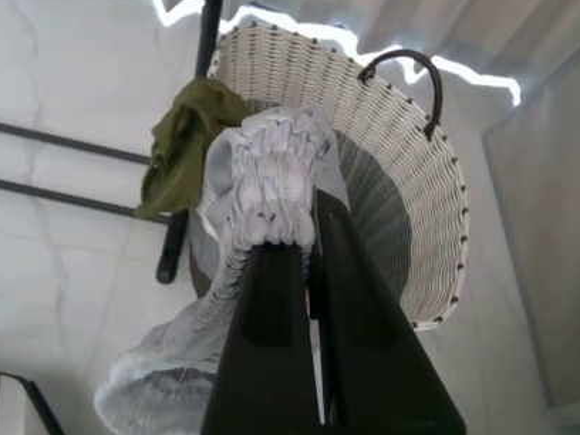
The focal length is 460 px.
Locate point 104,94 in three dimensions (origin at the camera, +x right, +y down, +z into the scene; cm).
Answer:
(-46.6, -30.8, 112.8)

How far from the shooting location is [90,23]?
1.230 meters

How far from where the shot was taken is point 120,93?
114.3cm

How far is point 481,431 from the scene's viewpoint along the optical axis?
3.122ft

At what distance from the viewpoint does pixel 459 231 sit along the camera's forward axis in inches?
24.83

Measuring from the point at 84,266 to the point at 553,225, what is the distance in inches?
41.54

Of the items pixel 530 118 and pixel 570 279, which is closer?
pixel 570 279

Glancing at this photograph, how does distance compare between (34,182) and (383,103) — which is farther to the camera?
(34,182)

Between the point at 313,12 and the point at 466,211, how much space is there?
3.184ft

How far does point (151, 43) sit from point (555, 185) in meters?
1.102

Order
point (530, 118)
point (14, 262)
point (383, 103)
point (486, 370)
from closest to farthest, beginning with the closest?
point (383, 103), point (14, 262), point (486, 370), point (530, 118)

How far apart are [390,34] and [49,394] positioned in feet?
4.236

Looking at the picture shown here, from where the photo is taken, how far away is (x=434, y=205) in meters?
0.712

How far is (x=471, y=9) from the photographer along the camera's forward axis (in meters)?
1.340

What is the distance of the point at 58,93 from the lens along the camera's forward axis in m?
1.096

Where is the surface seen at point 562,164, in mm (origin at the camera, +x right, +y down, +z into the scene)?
(651, -128, 1140)

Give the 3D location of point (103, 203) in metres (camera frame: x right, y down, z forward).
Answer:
(-0.406, -0.029, 0.977)

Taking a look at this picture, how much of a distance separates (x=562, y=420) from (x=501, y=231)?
18.21 inches

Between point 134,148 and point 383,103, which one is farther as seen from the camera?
point 134,148

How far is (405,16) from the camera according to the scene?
135.8cm

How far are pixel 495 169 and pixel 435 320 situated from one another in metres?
0.895

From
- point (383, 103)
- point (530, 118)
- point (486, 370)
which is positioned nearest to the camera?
point (383, 103)

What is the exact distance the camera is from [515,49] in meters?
1.437
